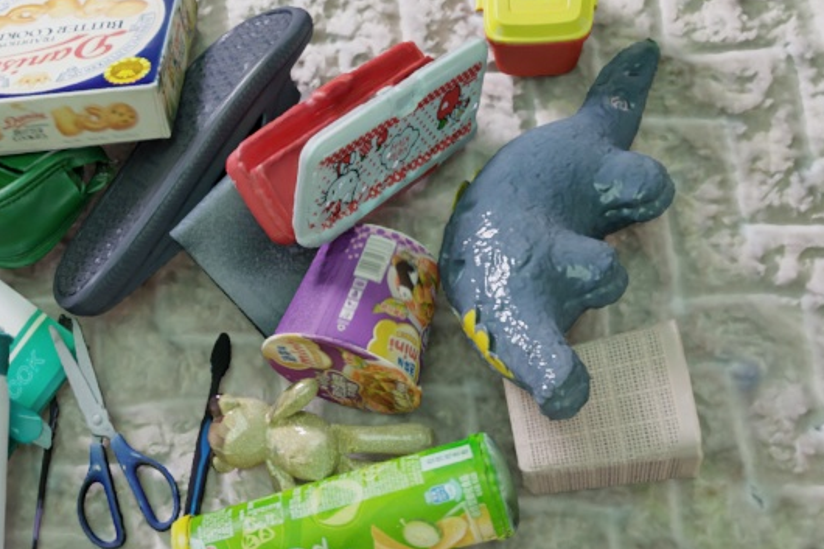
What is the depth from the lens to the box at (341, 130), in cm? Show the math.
Edges: (251, 214), (489, 52)
Real span across the line of sight ≈ 19.2 cm
Span in pixels = √((489 − 251)² + (214 − 52)²) = 288 px
Focal length ≈ 1430 px
Depth = focal length × real span ÷ span in pixels = 1430 × 19.2 ÷ 288 = 95.3 cm
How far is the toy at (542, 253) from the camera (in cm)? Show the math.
Edges: (650, 39), (506, 378)
Real span across the line of sight ≈ 24.1 cm
Span in pixels = √((650 − 506)² + (378 − 39)²) = 368 px
Depth = focal length × real span ÷ span in pixels = 1430 × 24.1 ÷ 368 = 93.6 cm
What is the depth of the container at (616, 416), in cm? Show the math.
Edges: (511, 432), (694, 399)
Real span across the line of sight ≈ 12.1 cm
Span in pixels = √((694 − 511)² + (432 − 399)²) = 186 px
Depth = focal length × real span ÷ span in pixels = 1430 × 12.1 ÷ 186 = 93.0 cm
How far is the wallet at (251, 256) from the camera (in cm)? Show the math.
Edges: (194, 207), (291, 301)
Real span across the line of sight ≈ 9.4 cm
Span in pixels = √((291 − 194)² + (301 − 207)²) = 135 px
Depth = focal length × real span ÷ span in pixels = 1430 × 9.4 ÷ 135 = 99.6 cm
